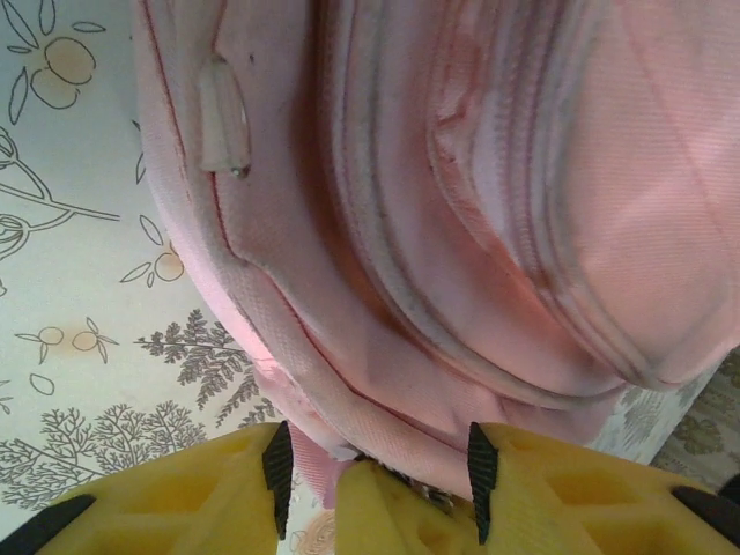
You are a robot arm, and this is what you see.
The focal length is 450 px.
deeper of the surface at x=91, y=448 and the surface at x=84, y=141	The surface at x=91, y=448.
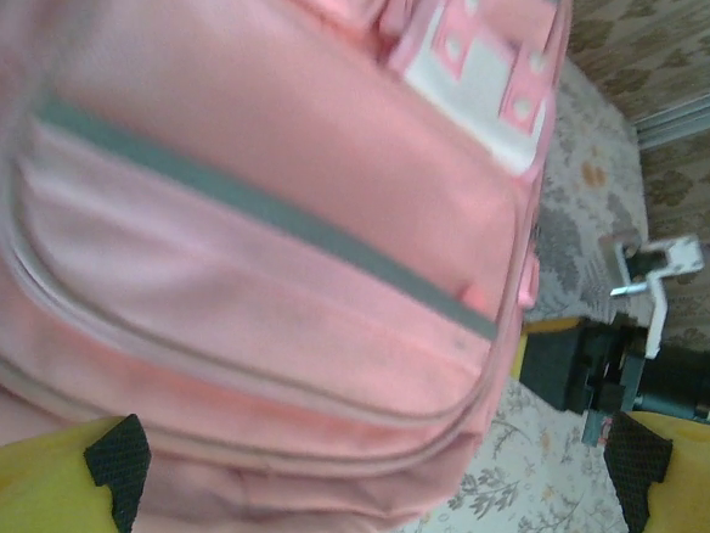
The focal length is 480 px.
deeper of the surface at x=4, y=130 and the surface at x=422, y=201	The surface at x=422, y=201.
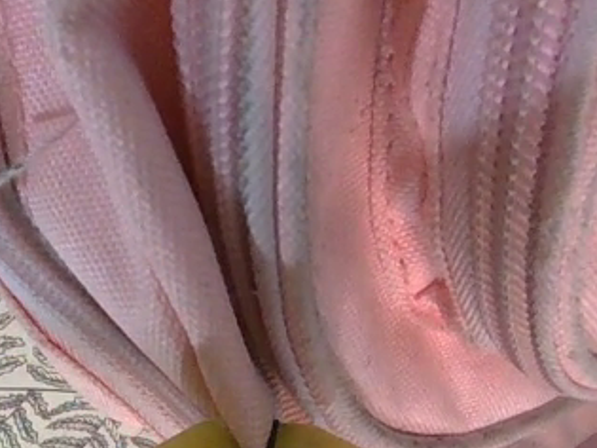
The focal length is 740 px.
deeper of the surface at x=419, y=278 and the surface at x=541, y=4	The surface at x=419, y=278.
